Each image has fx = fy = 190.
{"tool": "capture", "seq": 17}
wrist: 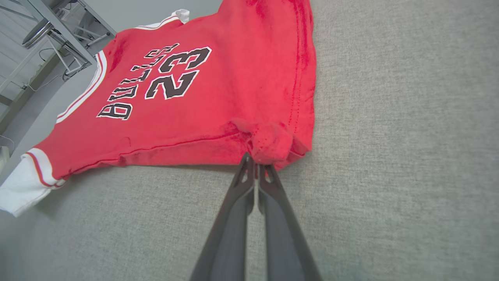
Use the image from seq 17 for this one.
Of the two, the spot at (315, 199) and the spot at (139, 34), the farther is the spot at (139, 34).
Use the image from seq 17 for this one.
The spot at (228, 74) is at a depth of 195 mm.
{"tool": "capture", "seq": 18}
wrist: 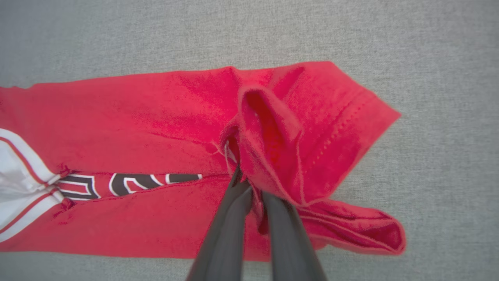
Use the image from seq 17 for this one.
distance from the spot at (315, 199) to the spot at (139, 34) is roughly 407 mm
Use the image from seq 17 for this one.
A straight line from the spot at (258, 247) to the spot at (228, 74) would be 156 mm long.
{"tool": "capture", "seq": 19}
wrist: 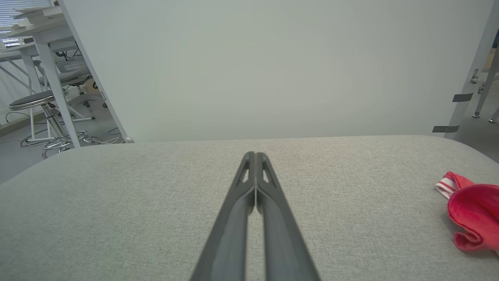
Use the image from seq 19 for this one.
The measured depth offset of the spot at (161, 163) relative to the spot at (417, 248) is 205 mm.
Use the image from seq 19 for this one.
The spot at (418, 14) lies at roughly 415 mm from the camera.
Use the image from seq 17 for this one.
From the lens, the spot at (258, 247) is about 123 mm away.
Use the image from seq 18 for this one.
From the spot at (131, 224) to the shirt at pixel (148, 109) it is 92 mm.
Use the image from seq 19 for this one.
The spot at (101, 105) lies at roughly 2638 mm from the camera.
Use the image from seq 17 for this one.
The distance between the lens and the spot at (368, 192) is 113 mm.
